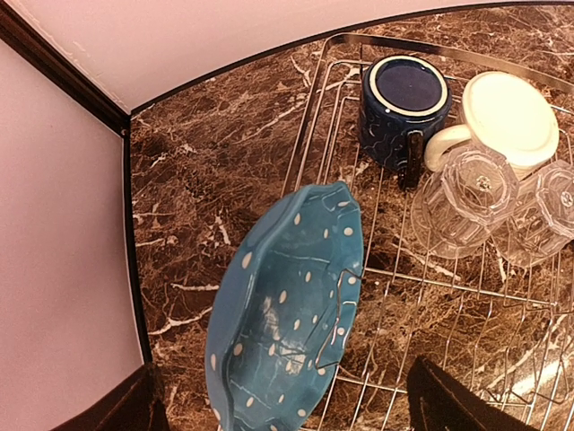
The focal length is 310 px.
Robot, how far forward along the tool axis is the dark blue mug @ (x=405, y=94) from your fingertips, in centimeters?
Roughly 19.1 centimeters
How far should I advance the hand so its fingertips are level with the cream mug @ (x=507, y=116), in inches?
Roughly 6.3 inches
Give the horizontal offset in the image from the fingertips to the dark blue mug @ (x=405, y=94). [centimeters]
10.3 centimeters to the right
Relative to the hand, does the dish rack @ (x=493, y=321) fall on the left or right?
Right
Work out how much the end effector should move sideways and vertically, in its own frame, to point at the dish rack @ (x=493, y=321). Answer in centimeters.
22.3 centimeters to the right, 11.8 centimeters down
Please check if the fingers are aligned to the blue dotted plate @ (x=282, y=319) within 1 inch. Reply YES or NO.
NO
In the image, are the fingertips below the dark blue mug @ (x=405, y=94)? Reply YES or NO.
YES
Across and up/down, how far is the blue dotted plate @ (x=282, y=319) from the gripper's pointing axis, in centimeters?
0.1 centimeters to the left, 5.4 centimeters down
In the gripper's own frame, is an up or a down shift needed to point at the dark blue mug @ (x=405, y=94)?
Up
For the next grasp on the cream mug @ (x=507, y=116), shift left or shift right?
Right
